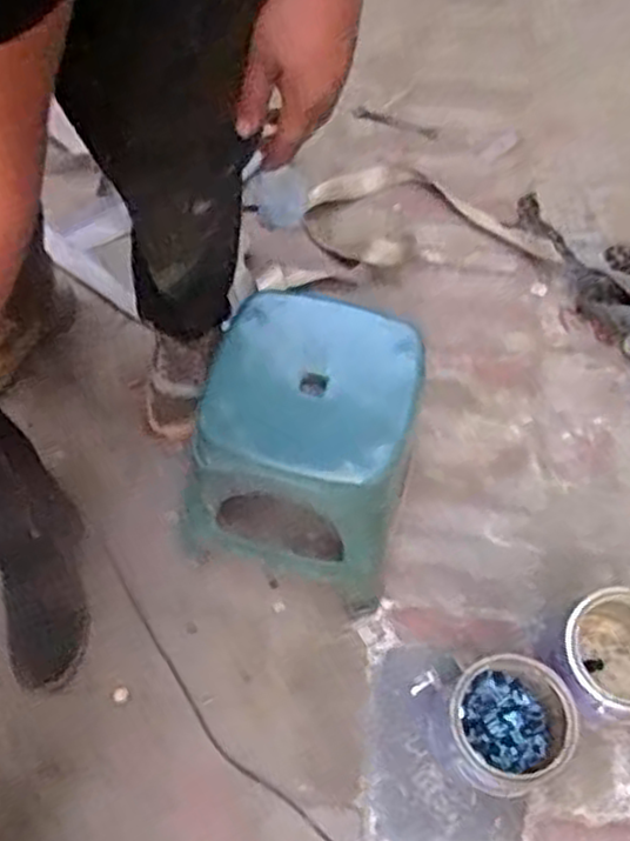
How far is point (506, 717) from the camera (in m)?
1.050
